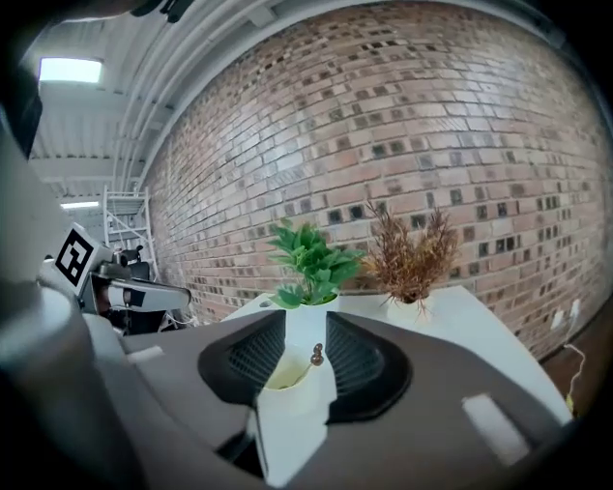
> What's the range from the camera to pixel (277, 222)? Answer in cm.
The distance between the lens and pixel (277, 222) is 57.6 cm.
> If I drew a straight line from pixel (233, 156) to pixel (264, 138), how long would it be? Answer in cm.
As the crow flies, pixel (233, 156) to pixel (264, 138) is 20.2 cm.
> Tell me which of pixel (192, 251) and pixel (334, 137) is more distant from the lens.
Measured from the camera, the farther of pixel (192, 251) and pixel (334, 137) is pixel (192, 251).
> Pixel (317, 153) is it farther from camera than pixel (233, 156)? Reply YES or NO.
NO
